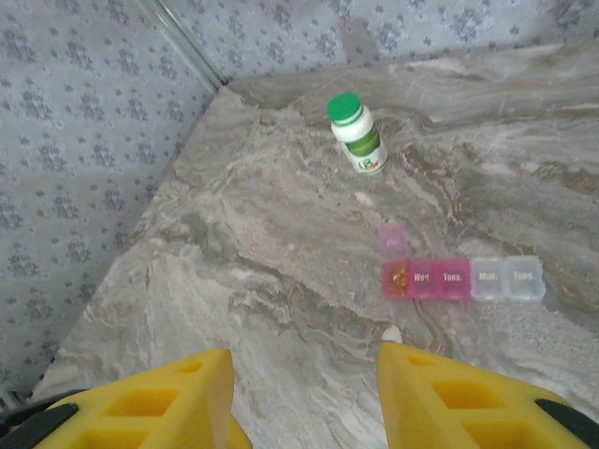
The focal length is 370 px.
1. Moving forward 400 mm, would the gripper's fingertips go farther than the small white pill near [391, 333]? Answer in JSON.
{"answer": true}
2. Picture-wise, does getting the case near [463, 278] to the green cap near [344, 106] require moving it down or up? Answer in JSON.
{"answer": "up"}
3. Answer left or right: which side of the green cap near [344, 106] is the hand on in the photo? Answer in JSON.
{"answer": "left"}
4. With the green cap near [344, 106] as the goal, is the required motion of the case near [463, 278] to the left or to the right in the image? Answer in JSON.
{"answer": "left"}
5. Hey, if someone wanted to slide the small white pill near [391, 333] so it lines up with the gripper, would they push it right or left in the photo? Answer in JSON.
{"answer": "left"}
